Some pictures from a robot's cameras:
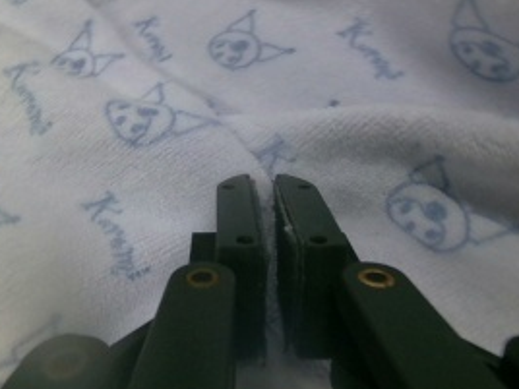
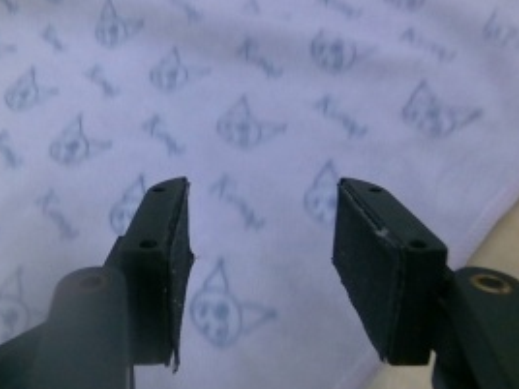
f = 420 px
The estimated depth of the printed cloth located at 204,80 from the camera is 21.0 cm.
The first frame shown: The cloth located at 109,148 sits 11.2 cm from the camera.
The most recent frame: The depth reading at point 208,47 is 22.2 cm.
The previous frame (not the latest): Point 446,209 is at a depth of 10.0 cm.
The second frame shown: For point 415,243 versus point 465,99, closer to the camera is point 415,243.
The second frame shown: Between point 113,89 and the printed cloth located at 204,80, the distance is 4.8 cm.
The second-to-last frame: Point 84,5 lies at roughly 16.1 cm from the camera.
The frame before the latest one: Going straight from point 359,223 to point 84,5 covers 13.8 cm.
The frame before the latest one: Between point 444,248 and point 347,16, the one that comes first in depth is point 444,248.
